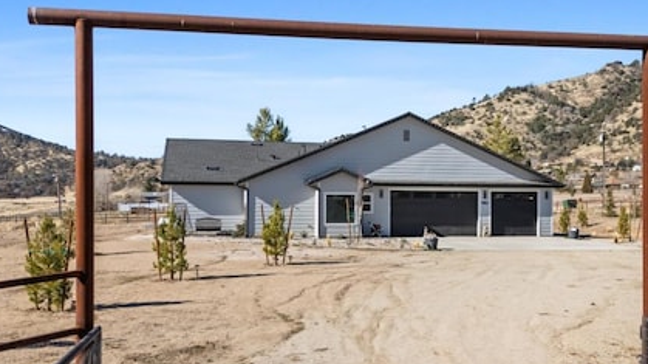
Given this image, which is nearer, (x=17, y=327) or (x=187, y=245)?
(x=17, y=327)

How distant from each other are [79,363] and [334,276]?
47.2 feet

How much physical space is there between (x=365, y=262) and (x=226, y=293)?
26.8ft

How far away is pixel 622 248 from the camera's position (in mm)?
28966

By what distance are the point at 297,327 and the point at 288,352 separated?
2002 millimetres

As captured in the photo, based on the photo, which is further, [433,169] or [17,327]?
[433,169]

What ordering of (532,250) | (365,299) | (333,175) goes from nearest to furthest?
(365,299), (532,250), (333,175)

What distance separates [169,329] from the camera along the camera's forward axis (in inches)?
486

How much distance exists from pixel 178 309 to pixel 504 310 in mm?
6841

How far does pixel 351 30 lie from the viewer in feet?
22.1

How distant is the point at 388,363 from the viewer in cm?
968

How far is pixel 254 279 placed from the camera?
19.4 m

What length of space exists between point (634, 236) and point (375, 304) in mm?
25588

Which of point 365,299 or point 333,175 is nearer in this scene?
point 365,299

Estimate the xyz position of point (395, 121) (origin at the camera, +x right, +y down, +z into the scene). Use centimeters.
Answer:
(369, -312, 3520)

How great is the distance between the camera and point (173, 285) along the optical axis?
18.2m

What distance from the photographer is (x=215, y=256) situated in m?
26.0

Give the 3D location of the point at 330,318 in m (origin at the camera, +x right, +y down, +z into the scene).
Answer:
(0.13, 2.66, 13.37)

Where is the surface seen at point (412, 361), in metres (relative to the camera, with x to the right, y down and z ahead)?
(1.27, 2.58, 9.73)

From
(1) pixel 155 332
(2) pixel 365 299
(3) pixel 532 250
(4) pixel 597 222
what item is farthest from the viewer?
(4) pixel 597 222

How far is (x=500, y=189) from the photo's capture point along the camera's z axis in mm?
35193

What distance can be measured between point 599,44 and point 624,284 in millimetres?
12893

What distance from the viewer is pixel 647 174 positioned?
6.86m
